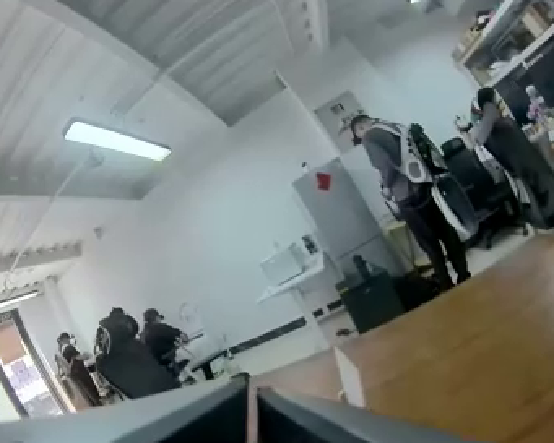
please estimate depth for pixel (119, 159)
263.2 cm
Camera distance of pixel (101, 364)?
84.8 cm
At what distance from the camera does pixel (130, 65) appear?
167.5 cm
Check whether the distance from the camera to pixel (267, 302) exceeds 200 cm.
yes
